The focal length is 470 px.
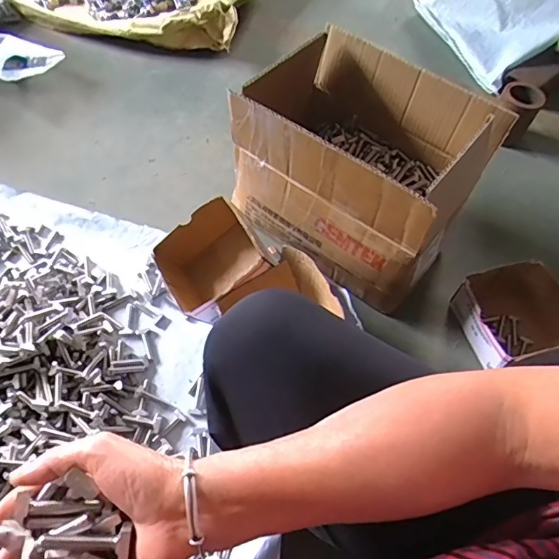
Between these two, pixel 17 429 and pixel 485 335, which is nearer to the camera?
pixel 17 429

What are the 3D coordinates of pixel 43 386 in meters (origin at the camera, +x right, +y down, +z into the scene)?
(-0.324, 0.147, 0.648)

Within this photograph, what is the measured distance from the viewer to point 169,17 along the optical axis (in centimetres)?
104.1

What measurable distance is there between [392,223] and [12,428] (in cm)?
56.1

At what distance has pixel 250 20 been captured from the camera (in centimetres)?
112.7

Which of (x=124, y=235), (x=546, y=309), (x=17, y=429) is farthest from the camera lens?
(x=124, y=235)

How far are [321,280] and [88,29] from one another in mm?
880

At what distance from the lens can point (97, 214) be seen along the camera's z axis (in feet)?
2.769

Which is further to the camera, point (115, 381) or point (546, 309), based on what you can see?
point (546, 309)

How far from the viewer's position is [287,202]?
74.3 cm

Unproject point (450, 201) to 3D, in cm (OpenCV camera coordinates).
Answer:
(28.6, -13.0, 78.6)

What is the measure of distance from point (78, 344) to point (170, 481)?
1.509ft

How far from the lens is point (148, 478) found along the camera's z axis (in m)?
0.280

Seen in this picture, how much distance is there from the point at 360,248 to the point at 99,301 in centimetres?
42.1

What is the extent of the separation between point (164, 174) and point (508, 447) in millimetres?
779

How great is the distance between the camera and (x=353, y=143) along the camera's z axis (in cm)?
80.4

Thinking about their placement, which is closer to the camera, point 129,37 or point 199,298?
point 199,298

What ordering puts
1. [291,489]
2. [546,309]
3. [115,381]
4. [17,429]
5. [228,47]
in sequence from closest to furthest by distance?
[291,489] → [17,429] → [115,381] → [546,309] → [228,47]

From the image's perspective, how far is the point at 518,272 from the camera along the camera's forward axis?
2.448 ft

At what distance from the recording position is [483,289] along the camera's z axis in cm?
75.4

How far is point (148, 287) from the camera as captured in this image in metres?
0.777

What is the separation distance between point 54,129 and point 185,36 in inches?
14.24

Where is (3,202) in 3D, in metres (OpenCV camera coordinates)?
(-0.500, -0.139, 0.853)
